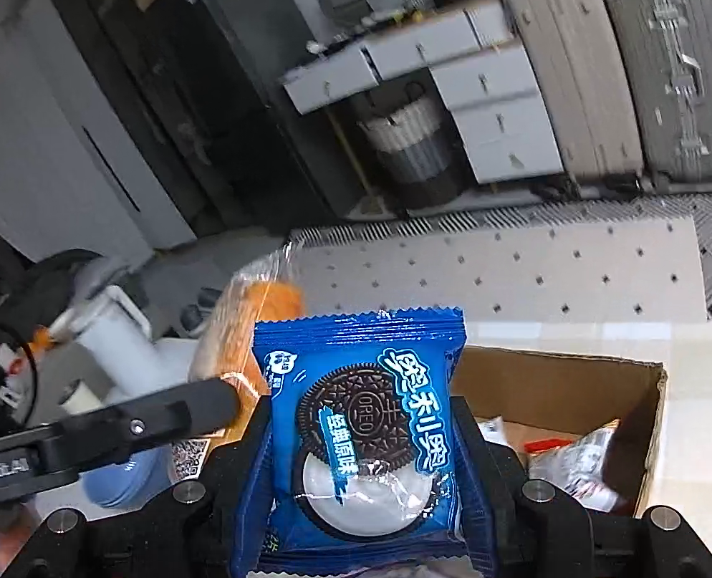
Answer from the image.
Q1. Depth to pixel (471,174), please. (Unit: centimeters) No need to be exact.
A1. I'd estimate 190 cm.

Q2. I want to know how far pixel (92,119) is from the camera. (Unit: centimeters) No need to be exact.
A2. About 273 cm from the camera.

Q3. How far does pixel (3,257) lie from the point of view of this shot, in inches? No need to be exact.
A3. The camera is 107 in from pixel (3,257).

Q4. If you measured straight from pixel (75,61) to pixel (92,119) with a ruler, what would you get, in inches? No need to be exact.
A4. They're about 20 in apart.

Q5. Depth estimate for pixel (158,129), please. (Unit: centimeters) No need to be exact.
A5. About 253 cm.

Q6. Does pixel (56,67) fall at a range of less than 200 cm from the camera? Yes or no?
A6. no

